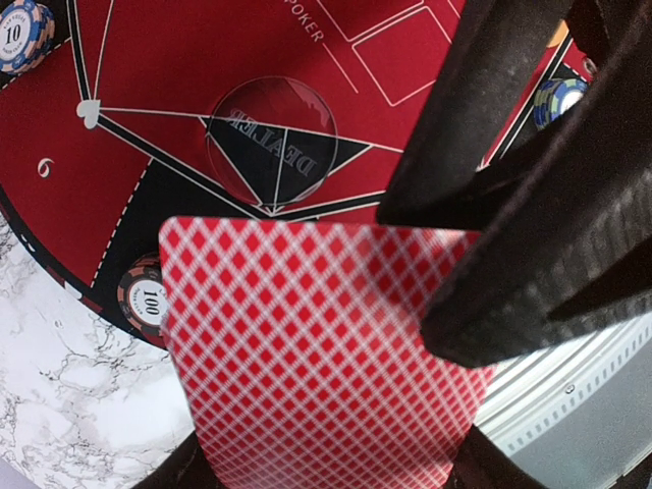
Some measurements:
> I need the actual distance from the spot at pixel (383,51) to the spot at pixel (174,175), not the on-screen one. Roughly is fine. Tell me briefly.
The spot at pixel (383,51) and the spot at pixel (174,175) are 12 centimetres apart.
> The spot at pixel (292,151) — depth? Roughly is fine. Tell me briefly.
The spot at pixel (292,151) appears at a camera distance of 15 centimetres.
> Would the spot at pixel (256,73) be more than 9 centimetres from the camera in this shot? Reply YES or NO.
YES
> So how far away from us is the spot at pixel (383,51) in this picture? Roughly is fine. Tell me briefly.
In camera coordinates, the spot at pixel (383,51) has a depth of 14 centimetres.
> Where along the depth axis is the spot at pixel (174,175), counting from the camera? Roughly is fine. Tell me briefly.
The camera is separated from the spot at pixel (174,175) by 15 centimetres.
